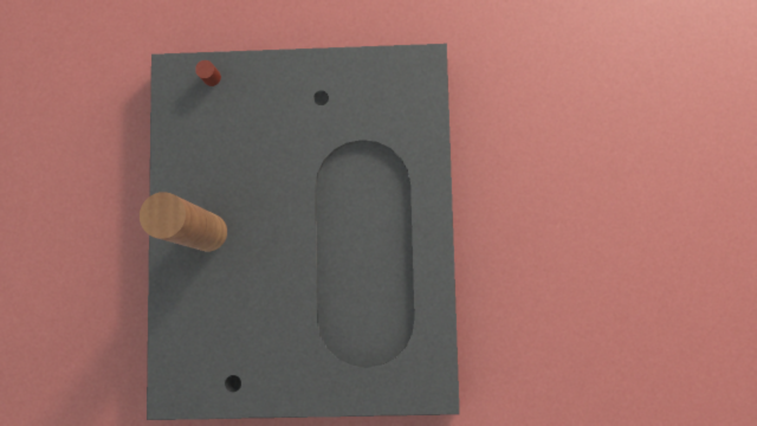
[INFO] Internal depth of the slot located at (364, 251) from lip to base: 4mm
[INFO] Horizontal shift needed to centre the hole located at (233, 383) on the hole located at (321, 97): 128mm
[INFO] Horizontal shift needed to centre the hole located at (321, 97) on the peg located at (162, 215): 76mm
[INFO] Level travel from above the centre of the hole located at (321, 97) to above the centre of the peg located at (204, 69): 49mm
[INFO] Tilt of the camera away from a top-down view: 7°
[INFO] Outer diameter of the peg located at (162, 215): 16mm
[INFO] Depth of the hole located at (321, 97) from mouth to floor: 4mm
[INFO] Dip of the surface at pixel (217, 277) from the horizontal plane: 0°
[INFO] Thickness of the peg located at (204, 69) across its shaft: 8mm
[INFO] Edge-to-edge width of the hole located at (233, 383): 7mm
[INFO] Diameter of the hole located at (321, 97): 7mm
